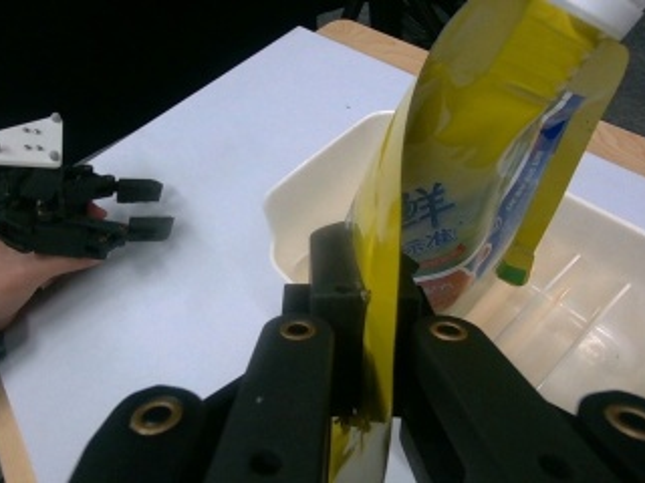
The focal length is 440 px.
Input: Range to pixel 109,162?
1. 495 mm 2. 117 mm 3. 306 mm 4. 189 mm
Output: 1. 495 mm
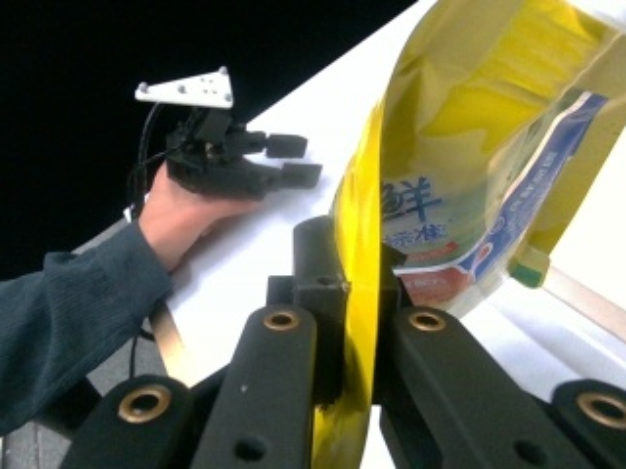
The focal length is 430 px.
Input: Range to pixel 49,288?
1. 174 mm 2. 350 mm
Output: 2. 350 mm
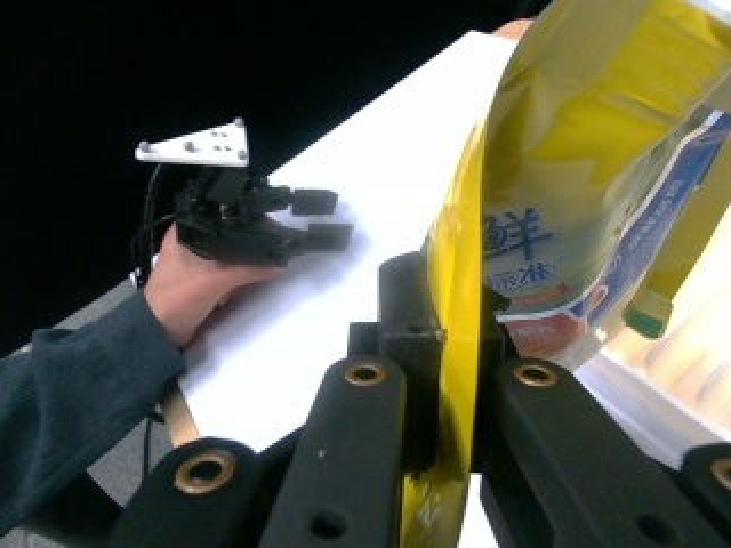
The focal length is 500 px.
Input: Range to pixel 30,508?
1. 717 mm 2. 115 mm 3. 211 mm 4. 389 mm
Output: 4. 389 mm
